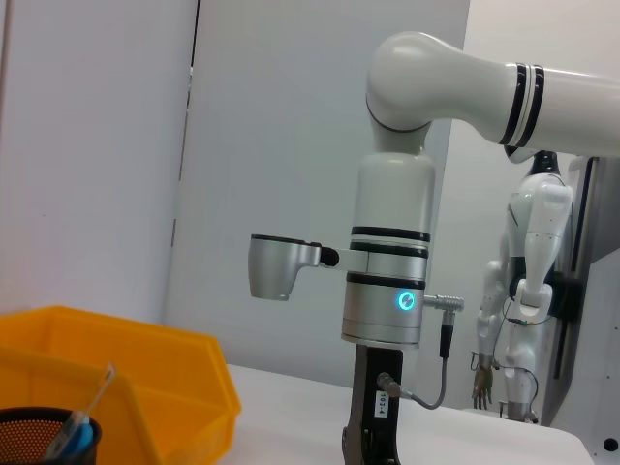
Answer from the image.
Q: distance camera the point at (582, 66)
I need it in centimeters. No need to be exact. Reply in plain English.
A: The range from the camera to the point at (582, 66) is 217 cm.
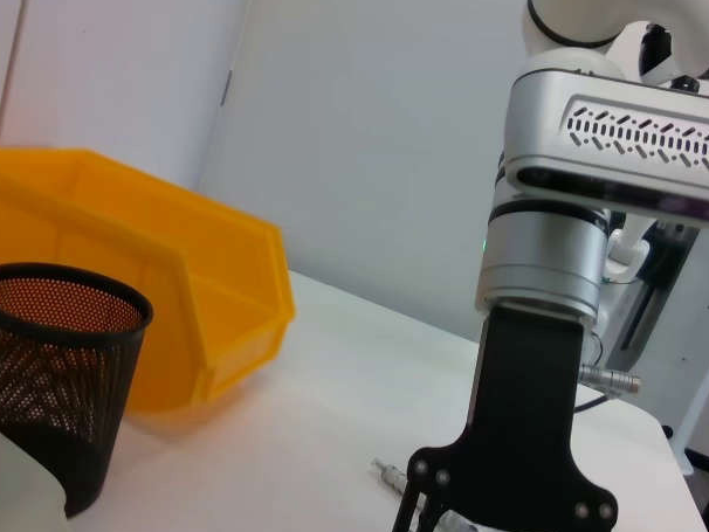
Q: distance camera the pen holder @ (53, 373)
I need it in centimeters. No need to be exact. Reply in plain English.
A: The range from the camera to the pen holder @ (53, 373) is 32 cm.
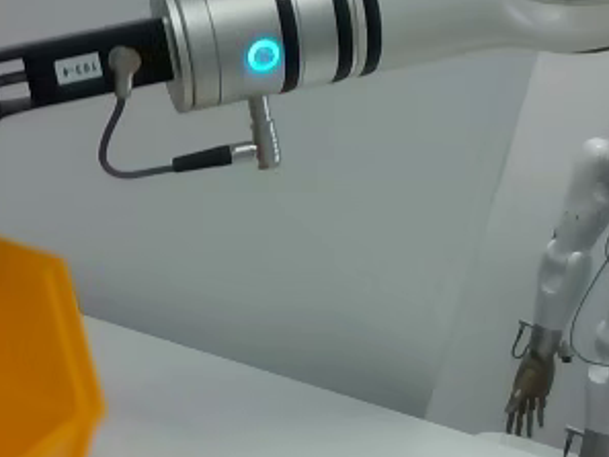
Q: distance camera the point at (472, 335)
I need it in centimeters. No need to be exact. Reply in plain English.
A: The range from the camera to the point at (472, 335) is 242 cm.
